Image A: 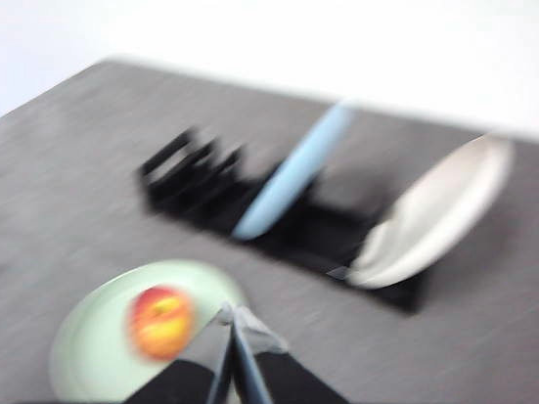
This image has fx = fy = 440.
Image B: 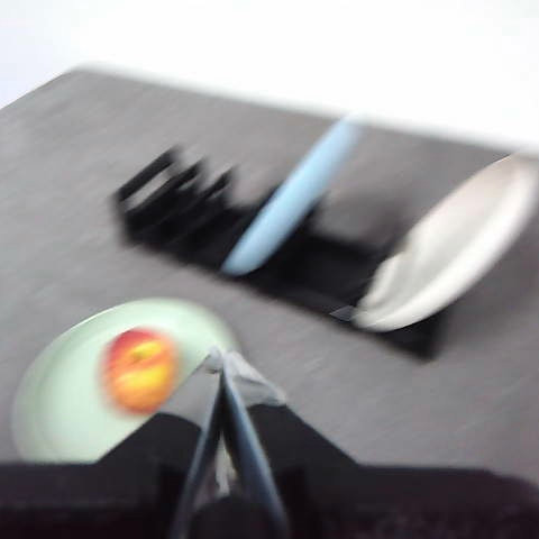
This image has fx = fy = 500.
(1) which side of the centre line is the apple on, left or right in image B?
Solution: Left.
